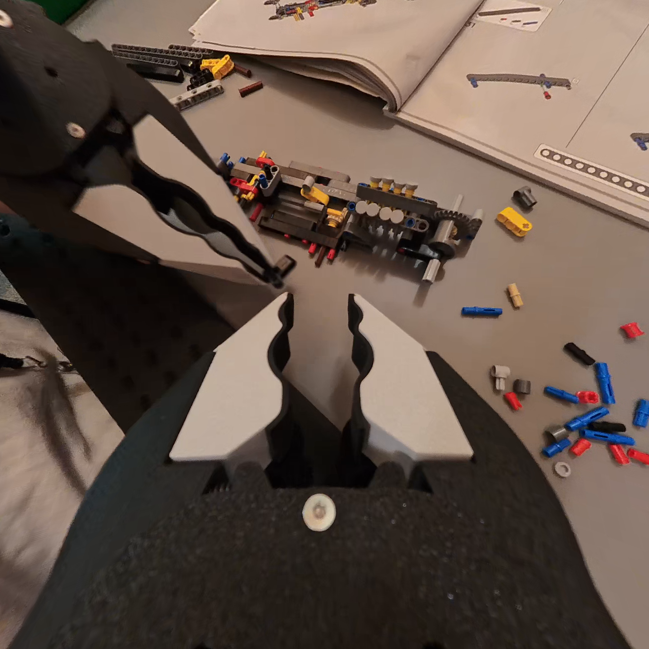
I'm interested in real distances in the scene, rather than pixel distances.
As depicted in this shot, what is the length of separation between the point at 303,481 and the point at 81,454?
15.3cm

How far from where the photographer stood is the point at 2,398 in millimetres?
183

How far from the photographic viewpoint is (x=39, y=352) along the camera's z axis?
215mm

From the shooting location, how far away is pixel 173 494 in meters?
0.056

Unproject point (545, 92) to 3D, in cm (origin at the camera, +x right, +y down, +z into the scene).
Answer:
(17.5, -18.4, 21.6)

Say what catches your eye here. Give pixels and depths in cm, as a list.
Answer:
- table (351, 133): 23.9 cm
- model (351, 210): 18.6 cm

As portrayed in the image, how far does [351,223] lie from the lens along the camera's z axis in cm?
19.6

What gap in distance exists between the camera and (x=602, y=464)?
0.157 metres

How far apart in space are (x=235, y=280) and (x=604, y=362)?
23.5 centimetres

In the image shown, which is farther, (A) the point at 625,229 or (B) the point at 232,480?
(A) the point at 625,229

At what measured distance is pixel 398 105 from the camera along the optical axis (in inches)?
8.82

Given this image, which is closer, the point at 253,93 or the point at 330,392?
the point at 330,392

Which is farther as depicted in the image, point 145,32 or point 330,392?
point 145,32

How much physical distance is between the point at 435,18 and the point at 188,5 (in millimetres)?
284

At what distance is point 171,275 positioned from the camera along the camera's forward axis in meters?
0.214

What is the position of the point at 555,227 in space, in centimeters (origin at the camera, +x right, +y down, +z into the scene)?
(16.4, -6.9, 19.4)

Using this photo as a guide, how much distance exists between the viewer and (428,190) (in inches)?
8.47

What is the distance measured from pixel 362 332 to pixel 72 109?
0.538 ft
